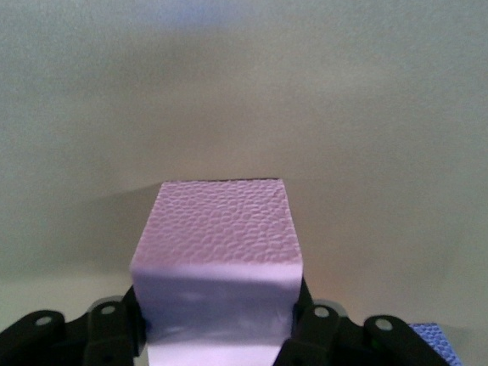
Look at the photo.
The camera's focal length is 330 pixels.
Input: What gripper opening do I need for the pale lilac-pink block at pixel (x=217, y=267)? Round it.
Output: About 0.06 meters across.
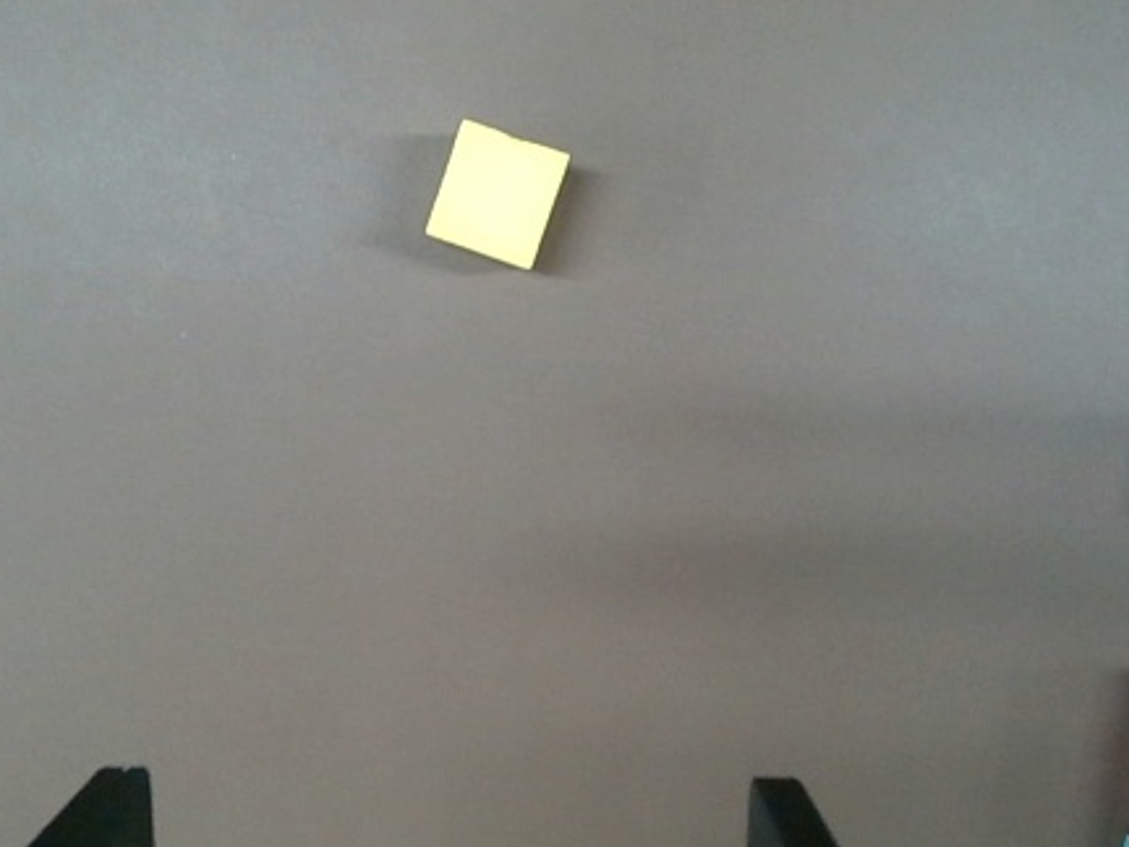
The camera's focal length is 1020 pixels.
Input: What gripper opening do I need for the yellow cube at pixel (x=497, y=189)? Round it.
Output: About 0.06 meters across.
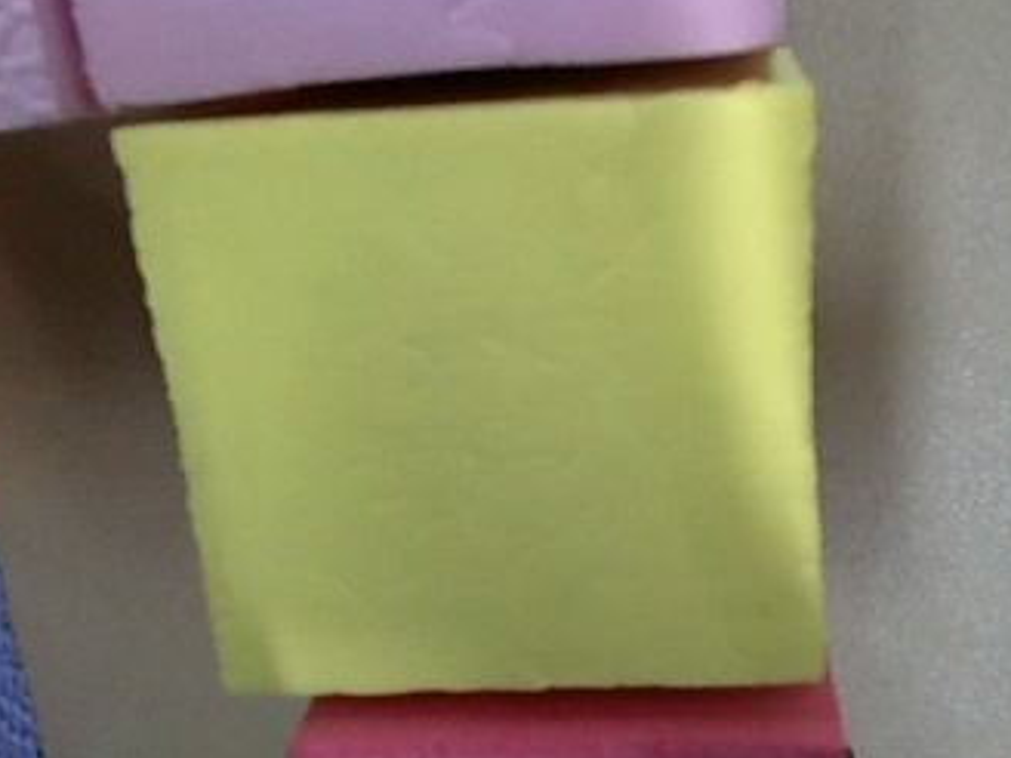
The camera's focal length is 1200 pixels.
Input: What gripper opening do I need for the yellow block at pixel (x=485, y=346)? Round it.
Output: About 0.06 meters across.
